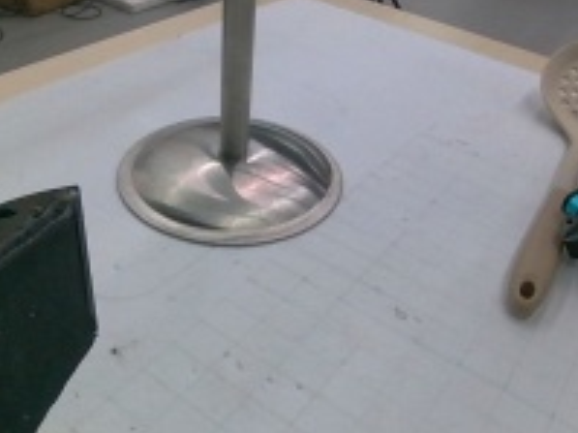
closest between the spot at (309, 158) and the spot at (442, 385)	the spot at (442, 385)
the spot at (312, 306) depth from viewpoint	341 mm
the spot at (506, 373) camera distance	315 mm
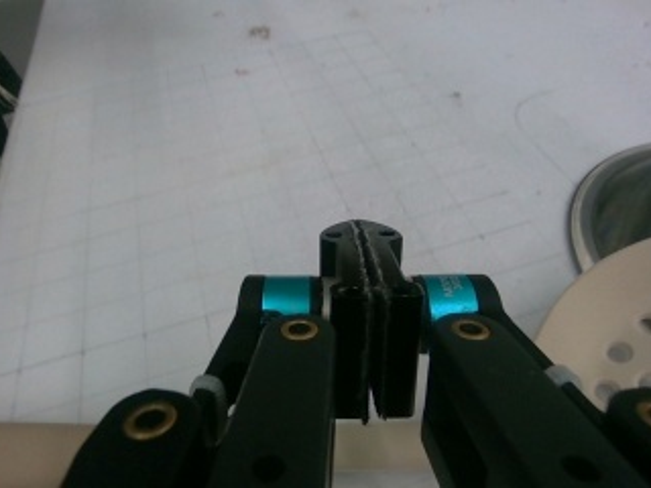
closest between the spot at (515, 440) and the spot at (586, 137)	the spot at (515, 440)
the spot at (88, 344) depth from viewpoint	166 mm
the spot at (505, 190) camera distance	207 mm
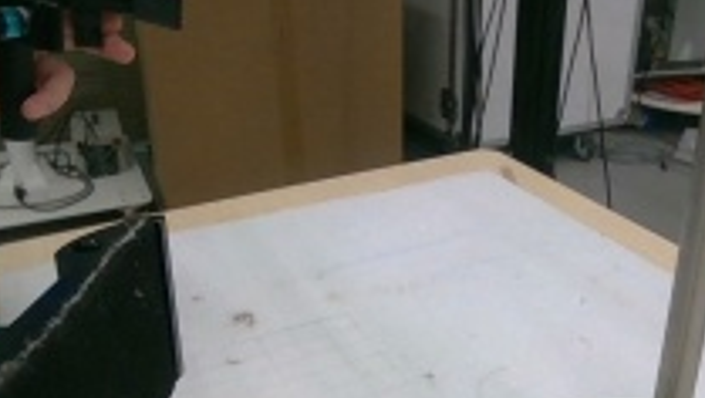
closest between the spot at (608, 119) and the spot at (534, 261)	the spot at (534, 261)
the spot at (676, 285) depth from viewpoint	326 mm
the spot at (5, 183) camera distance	2277 mm
